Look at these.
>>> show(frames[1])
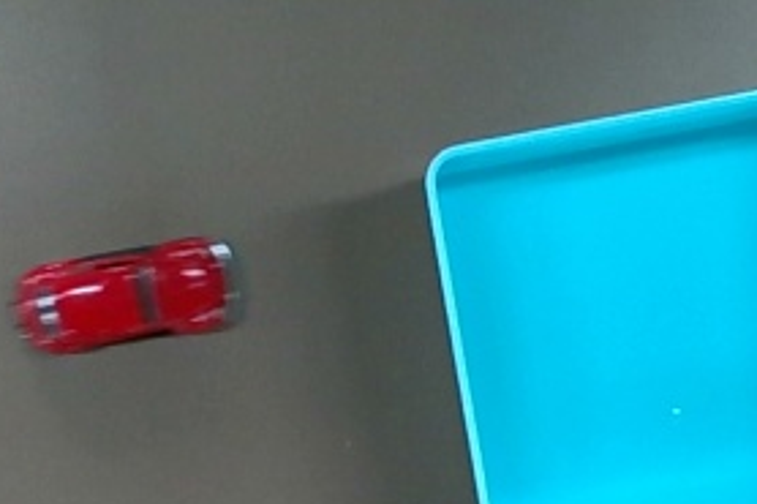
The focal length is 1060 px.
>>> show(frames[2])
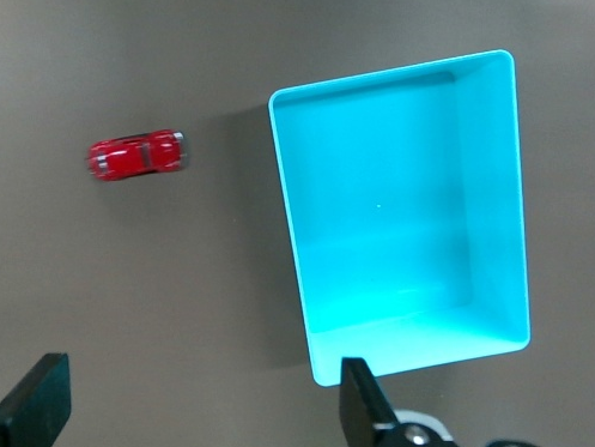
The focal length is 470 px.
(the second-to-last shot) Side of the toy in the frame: left.
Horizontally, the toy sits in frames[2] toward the left.
